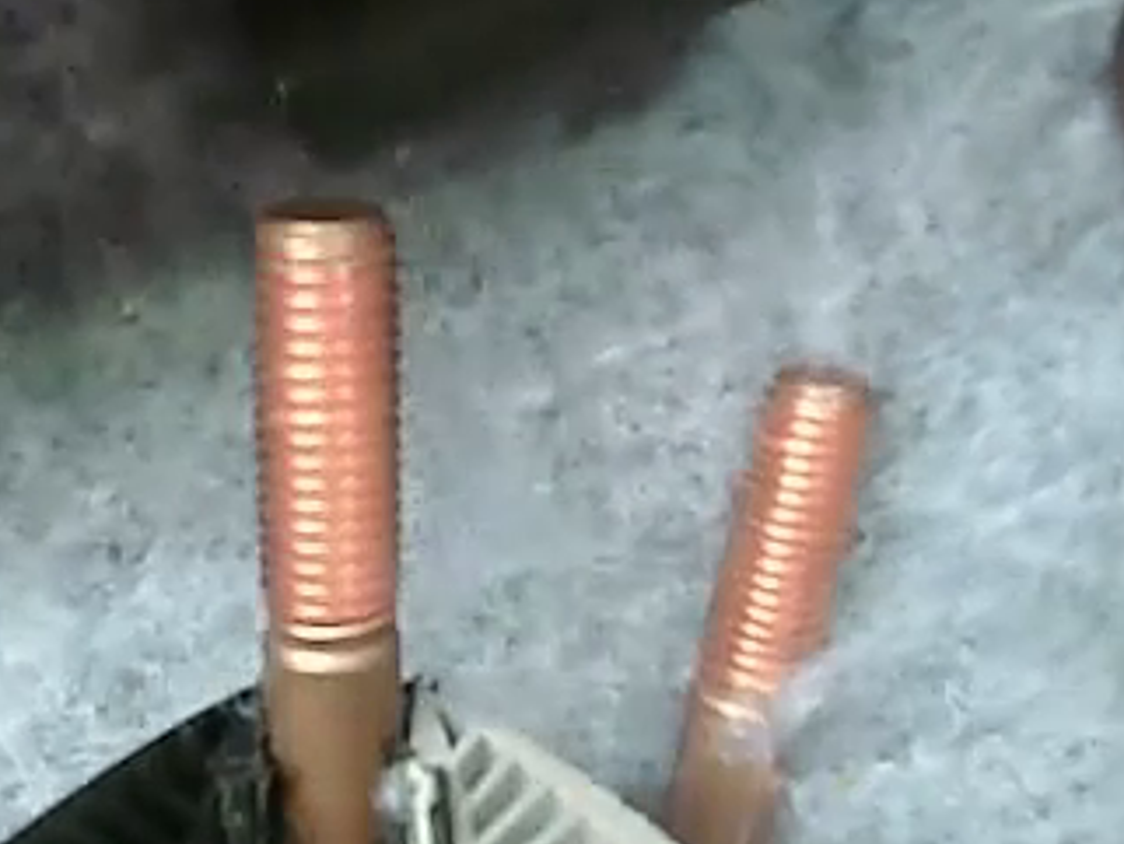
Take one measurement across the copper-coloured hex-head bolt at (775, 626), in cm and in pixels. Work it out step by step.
True size ≈ 1.0 cm
Opposite edges: (709, 610), (824, 638)
Size in the image = √((824 − 709)² + (638 − 610)²) = 118 px
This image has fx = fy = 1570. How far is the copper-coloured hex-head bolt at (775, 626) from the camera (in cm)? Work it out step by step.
Depth = focal length × true size ÷ size in the image = 1570 × 1.0 ÷ 118 = 13.3 cm
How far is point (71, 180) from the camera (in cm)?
13.0
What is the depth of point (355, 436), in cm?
10.6
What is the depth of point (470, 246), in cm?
13.1
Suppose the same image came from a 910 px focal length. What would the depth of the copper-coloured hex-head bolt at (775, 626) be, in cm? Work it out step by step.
Depth = focal length × true size ÷ size in the image = 910 × 1.0 ÷ 118 = 7.7 cm
